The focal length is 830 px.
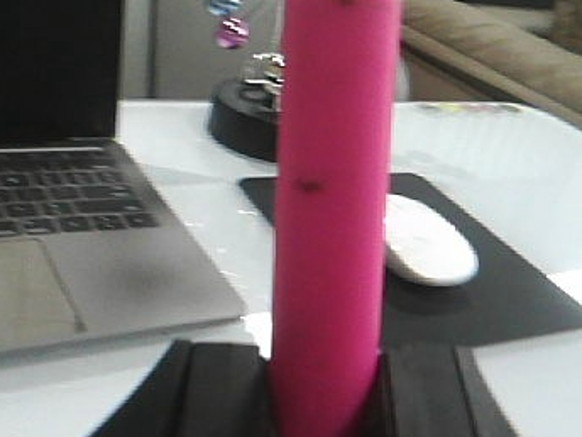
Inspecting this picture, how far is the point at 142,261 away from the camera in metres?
0.446

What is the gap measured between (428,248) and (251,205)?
0.407 ft

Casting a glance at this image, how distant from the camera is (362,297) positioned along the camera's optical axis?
0.338ft

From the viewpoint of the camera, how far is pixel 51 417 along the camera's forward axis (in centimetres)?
34.4

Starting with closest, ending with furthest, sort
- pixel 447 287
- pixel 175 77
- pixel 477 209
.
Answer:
pixel 447 287 < pixel 477 209 < pixel 175 77

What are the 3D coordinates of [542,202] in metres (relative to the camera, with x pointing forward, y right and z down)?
(0.659, 0.201, -0.013)

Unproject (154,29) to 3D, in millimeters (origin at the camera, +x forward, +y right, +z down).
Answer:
(872, -142, -196)

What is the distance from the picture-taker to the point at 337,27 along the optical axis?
0.095 metres

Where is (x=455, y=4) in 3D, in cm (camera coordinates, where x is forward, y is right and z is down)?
(160.2, 32.0, -41.5)

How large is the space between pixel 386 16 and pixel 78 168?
450 millimetres

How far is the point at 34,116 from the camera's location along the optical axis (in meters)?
0.540

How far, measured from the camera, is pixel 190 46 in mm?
867

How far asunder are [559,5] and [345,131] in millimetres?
1718

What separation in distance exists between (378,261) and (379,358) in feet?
0.046

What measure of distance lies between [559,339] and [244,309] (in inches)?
7.45

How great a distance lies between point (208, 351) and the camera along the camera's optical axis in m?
0.112

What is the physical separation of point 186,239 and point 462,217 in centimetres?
22.5

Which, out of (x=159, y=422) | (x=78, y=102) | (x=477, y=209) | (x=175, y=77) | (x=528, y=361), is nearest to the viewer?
(x=159, y=422)

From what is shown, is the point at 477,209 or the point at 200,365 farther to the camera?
the point at 477,209

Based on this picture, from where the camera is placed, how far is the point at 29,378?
0.360 metres

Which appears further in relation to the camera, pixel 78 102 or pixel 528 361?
pixel 78 102

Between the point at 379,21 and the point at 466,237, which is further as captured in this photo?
the point at 466,237

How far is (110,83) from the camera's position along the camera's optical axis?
55.6 cm
